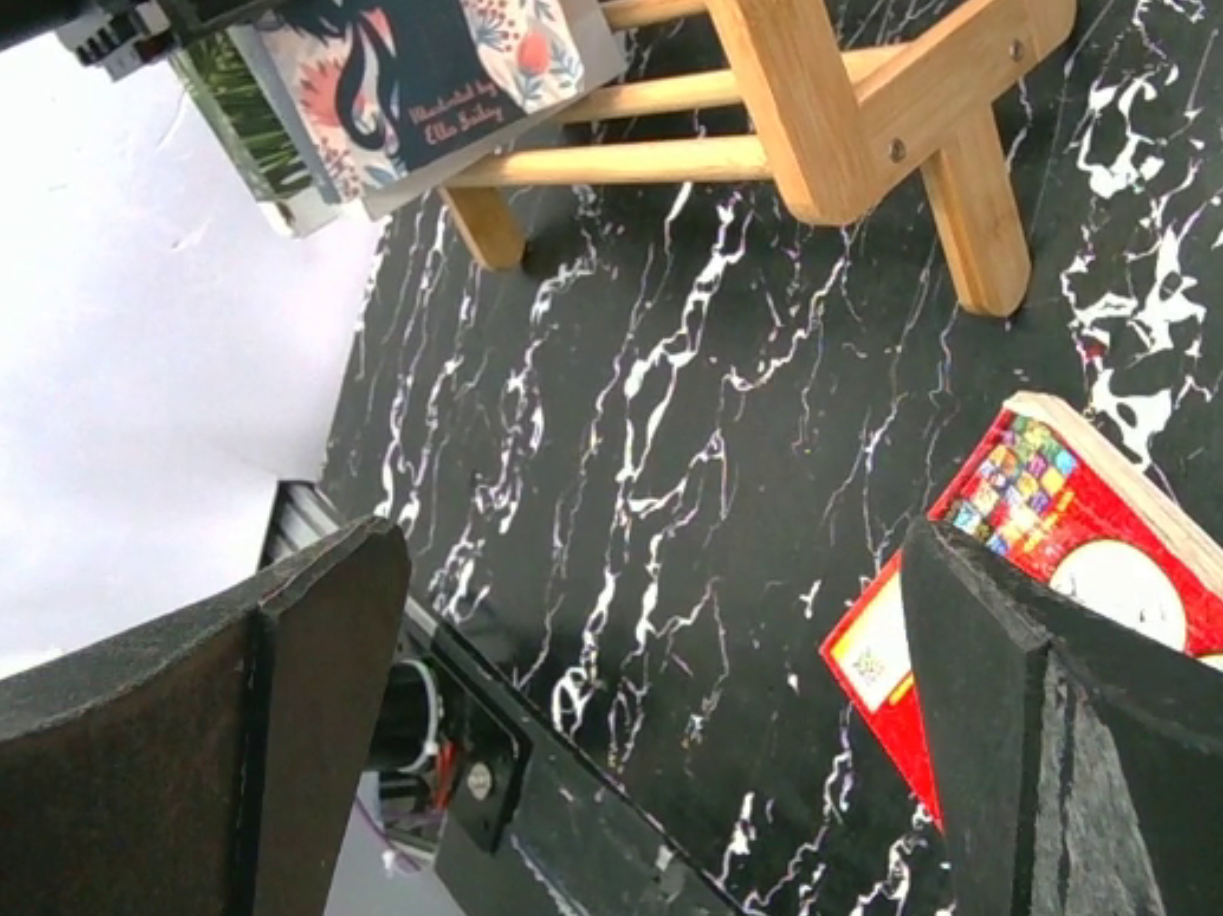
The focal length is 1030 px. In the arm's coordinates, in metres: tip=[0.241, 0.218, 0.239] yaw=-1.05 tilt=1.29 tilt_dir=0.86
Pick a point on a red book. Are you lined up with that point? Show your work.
Red book: pixel (1049, 495)
Where the gripper would land if it went straight down: (1215, 608)
Error right in the picture ≈ -0.046 m
Error up in the picture ≈ 0.038 m
Picture right, in the arm's axes = (cos(yaw), sin(yaw)) = (cos(-1.05), sin(-1.05)) = (0.498, -0.867)
Picture up, in the arm's axes = (-sin(yaw), cos(yaw)) = (0.867, 0.498)
Move = error right * picture right + error up * picture up = -0.046 * (0.498, -0.867) + 0.038 * (0.867, 0.498) = (0.010, 0.059) m
Goal = tip + move = (0.241, 0.218) + (0.010, 0.059) = (0.251, 0.277) m
Distance to move = sqrt(0.010^2 + 0.059^2) = 0.060 m
Lined up (within 0.02 m)? 0.060 >= 0.02, so no
